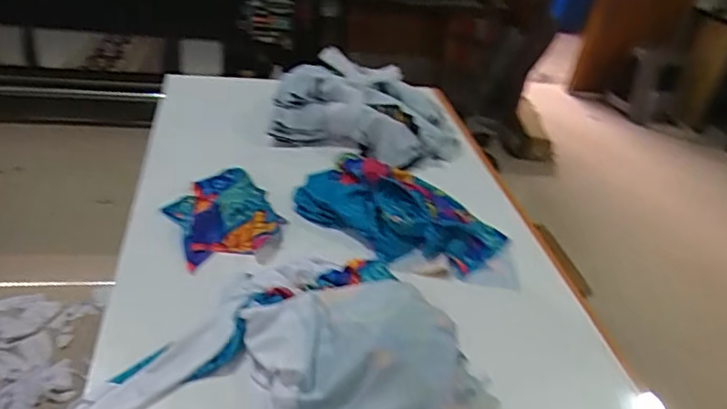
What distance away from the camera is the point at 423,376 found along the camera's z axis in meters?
0.708

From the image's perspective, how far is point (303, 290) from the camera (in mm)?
846

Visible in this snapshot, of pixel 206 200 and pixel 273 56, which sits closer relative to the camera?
pixel 206 200

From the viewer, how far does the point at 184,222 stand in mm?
1012

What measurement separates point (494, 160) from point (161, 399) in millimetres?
2415

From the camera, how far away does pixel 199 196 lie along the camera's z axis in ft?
3.584

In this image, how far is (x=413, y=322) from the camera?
761 millimetres

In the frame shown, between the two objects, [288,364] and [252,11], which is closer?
[288,364]

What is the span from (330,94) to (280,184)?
1.023 ft

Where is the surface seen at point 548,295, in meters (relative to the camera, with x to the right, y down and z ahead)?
(0.319, 0.157, 0.968)

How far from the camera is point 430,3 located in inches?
90.85

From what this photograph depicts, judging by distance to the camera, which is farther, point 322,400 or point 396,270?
point 396,270

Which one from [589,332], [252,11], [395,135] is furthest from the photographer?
[252,11]

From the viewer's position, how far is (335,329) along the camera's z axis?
0.767 metres

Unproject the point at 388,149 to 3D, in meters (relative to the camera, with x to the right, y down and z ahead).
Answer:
(0.056, -0.123, 1.233)

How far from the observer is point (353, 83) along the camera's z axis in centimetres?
130.9

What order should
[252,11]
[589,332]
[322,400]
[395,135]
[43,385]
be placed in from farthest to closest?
[252,11]
[43,385]
[395,135]
[589,332]
[322,400]

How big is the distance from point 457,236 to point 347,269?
9.90 inches

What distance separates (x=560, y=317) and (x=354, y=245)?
1.257 ft

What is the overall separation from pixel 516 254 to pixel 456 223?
124mm

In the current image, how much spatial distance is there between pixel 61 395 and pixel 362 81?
1.253 meters

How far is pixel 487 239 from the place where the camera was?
1.050 m

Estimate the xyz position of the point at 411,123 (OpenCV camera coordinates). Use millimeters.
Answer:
(113, -191, 1302)
